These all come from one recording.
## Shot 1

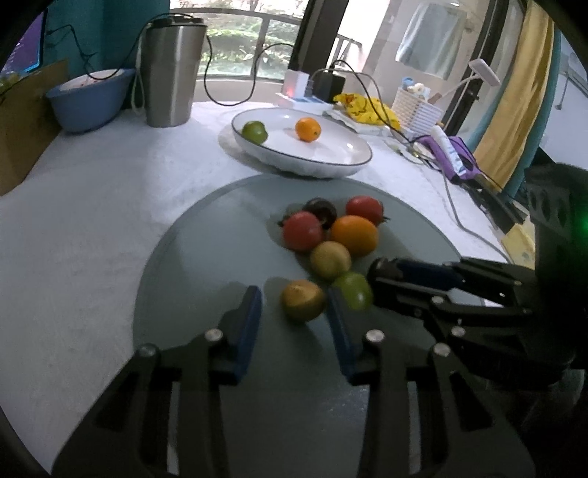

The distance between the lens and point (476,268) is 12.7 cm.
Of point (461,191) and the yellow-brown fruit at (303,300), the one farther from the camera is point (461,191).
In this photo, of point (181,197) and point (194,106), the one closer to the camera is point (181,197).
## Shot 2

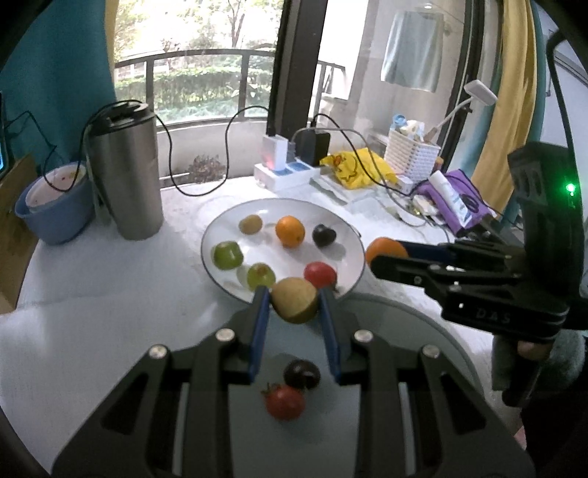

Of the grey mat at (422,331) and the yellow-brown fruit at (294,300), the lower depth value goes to the yellow-brown fruit.
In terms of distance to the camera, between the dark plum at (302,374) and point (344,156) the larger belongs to point (344,156).
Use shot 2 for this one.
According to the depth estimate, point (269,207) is 30.1 cm from the camera.
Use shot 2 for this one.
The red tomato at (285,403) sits 12.2 cm from the camera.
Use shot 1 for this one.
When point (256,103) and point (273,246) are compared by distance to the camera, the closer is point (273,246).
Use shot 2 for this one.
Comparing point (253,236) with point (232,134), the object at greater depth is point (232,134).
